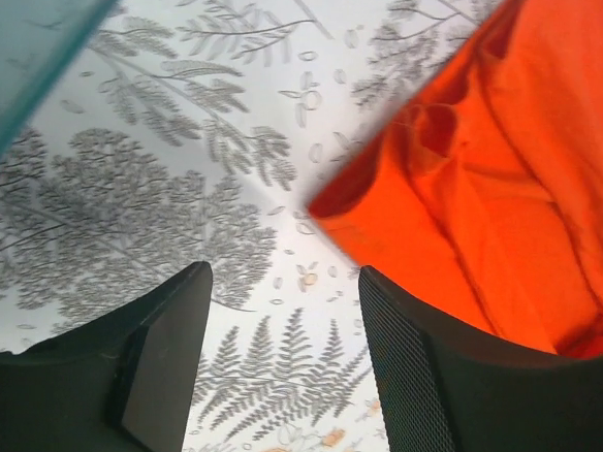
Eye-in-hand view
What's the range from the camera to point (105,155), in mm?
Roughly 141 mm from the viewpoint.
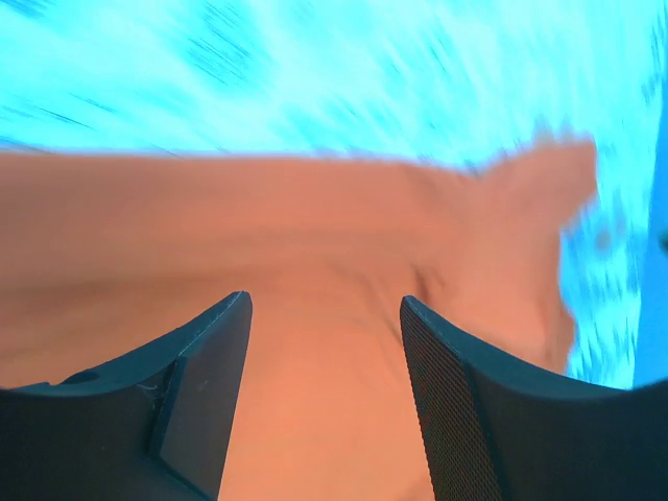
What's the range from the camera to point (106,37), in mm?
Roughly 209 mm from the viewpoint.
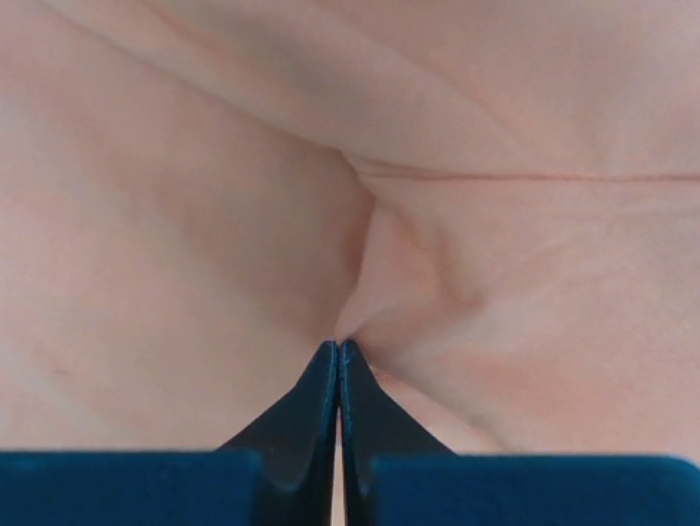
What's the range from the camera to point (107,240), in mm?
Roughly 158 mm from the viewpoint.
